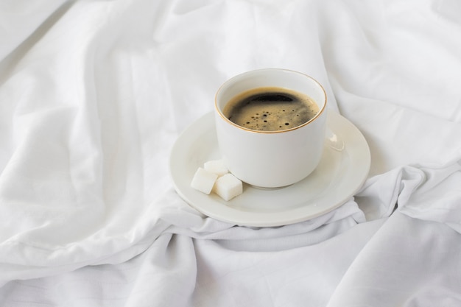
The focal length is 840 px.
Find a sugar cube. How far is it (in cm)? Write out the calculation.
Pixel: (228, 187)
Endpoints: (213, 188), (242, 186)
Size in pixels = √((242 − 213)² + (188 − 186)²) = 29 px
Real size ≈ 2.0 cm
Distance = focal length × real size / size in pixels = 840 × 2.0 / 29 = 57.9 cm
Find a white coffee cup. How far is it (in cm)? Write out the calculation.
Pixel: (271, 145)
Endpoints: (269, 188), (272, 68)
Size in pixels = √((272 − 269)² + (188 − 68)²) = 120 px
Real size ≈ 8.4 cm
Distance = focal length × real size / size in pixels = 840 × 8.4 / 120 = 58.8 cm
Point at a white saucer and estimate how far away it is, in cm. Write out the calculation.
Pixel: (275, 201)
Endpoints: (174, 179), (367, 176)
Size in pixels = √((367 − 174)² + (179 − 176)²) = 193 px
Real size ≈ 13.8 cm
Distance = focal length × real size / size in pixels = 840 × 13.8 / 193 = 60.1 cm
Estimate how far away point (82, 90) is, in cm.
69.3
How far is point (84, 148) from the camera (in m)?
0.651
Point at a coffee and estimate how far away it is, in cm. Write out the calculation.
Pixel: (270, 109)
Endpoints: (223, 110), (318, 108)
Size in pixels = √((318 − 223)² + (110 − 108)²) = 95 px
Real size ≈ 7.1 cm
Distance = focal length × real size / size in pixels = 840 × 7.1 / 95 = 62.8 cm
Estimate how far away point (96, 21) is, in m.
0.764
